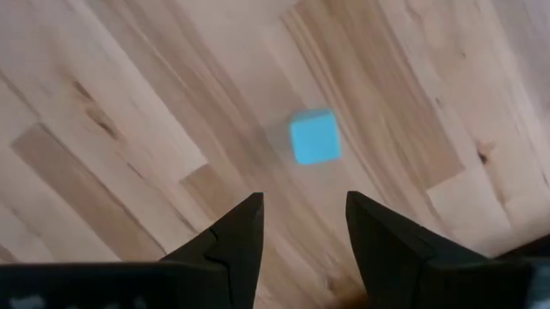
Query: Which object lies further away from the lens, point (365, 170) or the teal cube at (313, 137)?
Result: point (365, 170)
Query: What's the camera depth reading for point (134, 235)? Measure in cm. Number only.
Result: 25.6
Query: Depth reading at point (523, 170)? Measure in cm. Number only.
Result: 21.3
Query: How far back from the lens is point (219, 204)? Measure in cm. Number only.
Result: 24.0
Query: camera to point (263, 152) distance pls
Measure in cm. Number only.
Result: 22.3
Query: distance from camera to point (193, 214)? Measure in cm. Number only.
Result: 24.5
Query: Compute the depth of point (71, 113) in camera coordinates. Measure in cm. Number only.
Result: 22.4
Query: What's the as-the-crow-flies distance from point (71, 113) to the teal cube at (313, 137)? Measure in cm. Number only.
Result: 19.0
